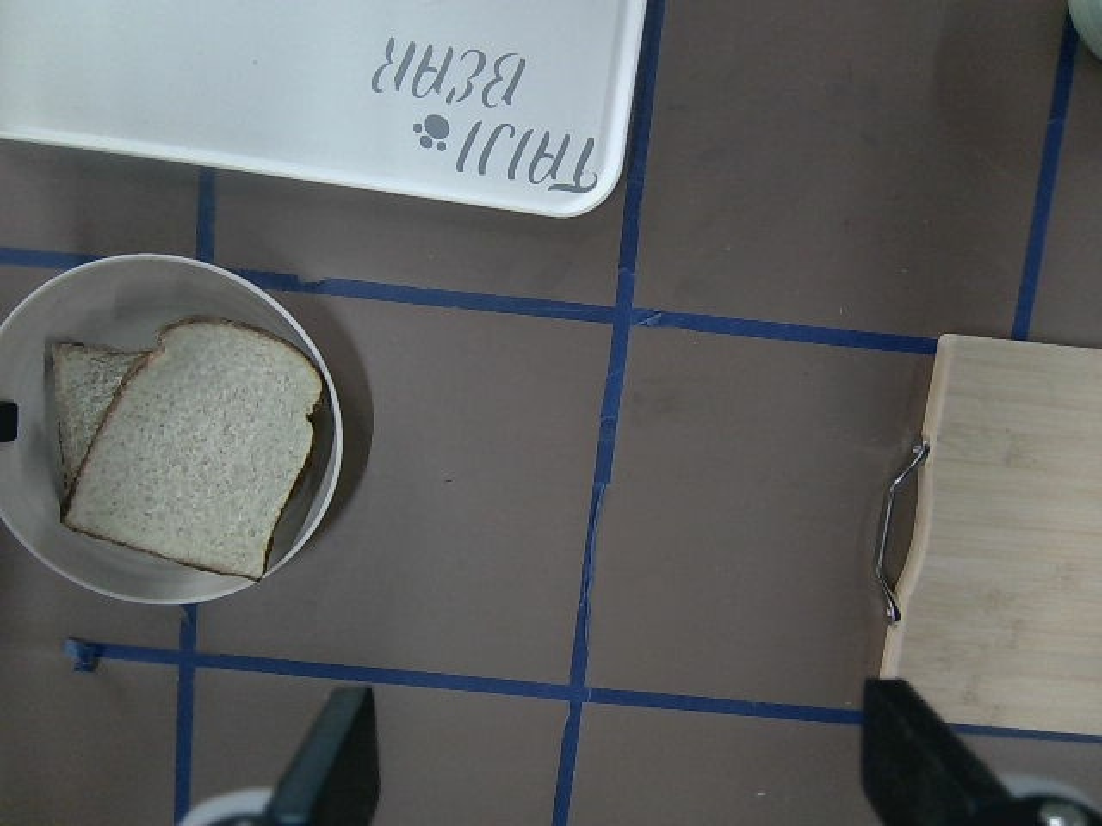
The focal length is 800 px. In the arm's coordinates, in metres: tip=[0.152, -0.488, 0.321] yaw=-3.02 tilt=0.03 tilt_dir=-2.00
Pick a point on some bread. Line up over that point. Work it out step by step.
Bread: at (197, 456)
Spot straight below the gripper: (568, 463)
Error right in the image ≈ -0.199 m
Error up in the image ≈ 0.015 m
Image right, in the arm's axes = (cos(yaw), sin(yaw)) = (cos(-3.02), sin(-3.02)) = (-0.993, -0.121)
Image up, in the arm's axes = (-sin(yaw), cos(yaw)) = (0.121, -0.993)
Move = error right × image right + error up × image up = -0.199 × (-0.993, -0.121) + 0.015 × (0.121, -0.993) = (0.199, 0.009) m
Goal = tip + move = (0.152, -0.488) + (0.199, 0.009) = (0.351, -0.479) m
Distance to move = √(0.199² + 0.009²) = 0.199 m
Lined up before the move (within 0.02 m)? 0.199 ≥ 0.02, so no
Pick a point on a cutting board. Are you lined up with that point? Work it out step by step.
Cutting board: at (996, 637)
Spot straight below the gripper: (568, 463)
Error right in the image ≈ 0.258 m
Error up in the image ≈ -0.110 m
Image right, in the arm's axes = (cos(yaw), sin(yaw)) = (cos(-3.02), sin(-3.02)) = (-0.993, -0.121)
Image up, in the arm's axes = (-sin(yaw), cos(yaw)) = (0.121, -0.993)
Move = error right × image right + error up × image up = 0.258 × (-0.993, -0.121) + (-0.110) × (0.121, -0.993) = (-0.270, 0.078) m
Goal = tip + move = (0.152, -0.488) + (-0.270, 0.078) = (-0.118, -0.410) m
Distance to move = √((-0.270)² + 0.078²) = 0.281 m
Lined up (within 0.02 m)? 0.281 ≥ 0.02, so no
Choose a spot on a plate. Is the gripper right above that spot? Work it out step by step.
Plate: at (112, 302)
Spot straight below the gripper: (568, 463)
Error right in the image ≈ -0.250 m
Error up in the image ≈ 0.099 m
Image right, in the arm's axes = (cos(yaw), sin(yaw)) = (cos(-3.02), sin(-3.02)) = (-0.993, -0.121)
Image up, in the arm's axes = (-sin(yaw), cos(yaw)) = (0.121, -0.993)
Move = error right × image right + error up × image up = -0.250 × (-0.993, -0.121) + 0.099 × (0.121, -0.993) = (0.260, -0.068) m
Goal = tip + move = (0.152, -0.488) + (0.260, -0.068) = (0.412, -0.556) m
Distance to move = √(0.260² + (-0.068)²) = 0.269 m
Lined up (within 0.02 m)? 0.269 ≥ 0.02, so no
